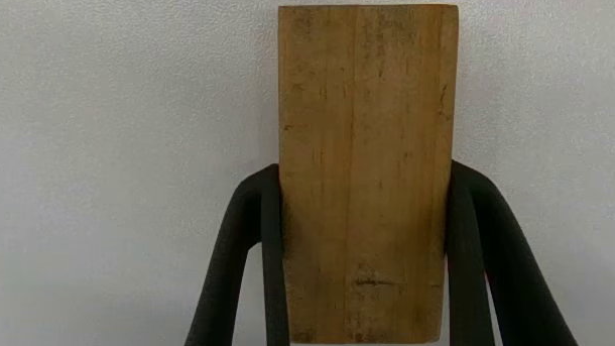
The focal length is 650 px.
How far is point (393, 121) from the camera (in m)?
0.120
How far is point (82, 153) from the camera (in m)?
0.150
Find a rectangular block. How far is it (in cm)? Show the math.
Pixel: (367, 171)
Edges: (368, 5), (368, 343)
Apparent size = 343 - 5 = 338 px
Physical size ≈ 6.5 cm
Depth = focal length · physical size / apparent size = 650 · 6.5 / 338 = 12.5 cm
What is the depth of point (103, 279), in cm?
15.7
